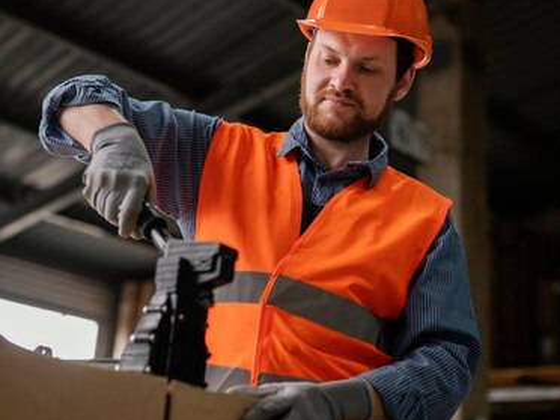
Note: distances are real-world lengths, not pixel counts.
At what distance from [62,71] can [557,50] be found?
441cm

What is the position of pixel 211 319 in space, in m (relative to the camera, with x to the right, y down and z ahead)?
(-0.13, 0.21, 1.70)

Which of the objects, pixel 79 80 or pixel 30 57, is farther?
pixel 30 57

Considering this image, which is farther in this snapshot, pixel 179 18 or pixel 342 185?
pixel 179 18

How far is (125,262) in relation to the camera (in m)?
13.2

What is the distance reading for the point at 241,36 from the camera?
7423 millimetres

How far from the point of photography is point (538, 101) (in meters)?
8.72

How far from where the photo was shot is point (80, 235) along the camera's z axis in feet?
39.9

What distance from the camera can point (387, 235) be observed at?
1777mm

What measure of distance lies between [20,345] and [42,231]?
1138 cm

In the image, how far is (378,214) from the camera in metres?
1.81

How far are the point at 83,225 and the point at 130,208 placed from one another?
10.1 m

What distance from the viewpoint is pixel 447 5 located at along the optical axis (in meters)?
5.77

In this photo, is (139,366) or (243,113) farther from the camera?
(243,113)

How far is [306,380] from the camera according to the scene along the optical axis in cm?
162

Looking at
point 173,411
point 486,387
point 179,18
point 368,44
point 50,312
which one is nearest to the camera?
point 173,411

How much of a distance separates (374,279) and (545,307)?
796 cm

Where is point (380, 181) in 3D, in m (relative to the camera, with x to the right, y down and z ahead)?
(0.21, -0.06, 1.92)

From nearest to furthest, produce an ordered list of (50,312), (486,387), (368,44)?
(368,44), (486,387), (50,312)

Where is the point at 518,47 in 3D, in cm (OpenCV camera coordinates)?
(208, -142, 785)

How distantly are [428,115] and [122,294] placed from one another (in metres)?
8.90

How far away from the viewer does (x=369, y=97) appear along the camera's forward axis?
6.56 ft

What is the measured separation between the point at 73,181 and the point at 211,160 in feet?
26.2
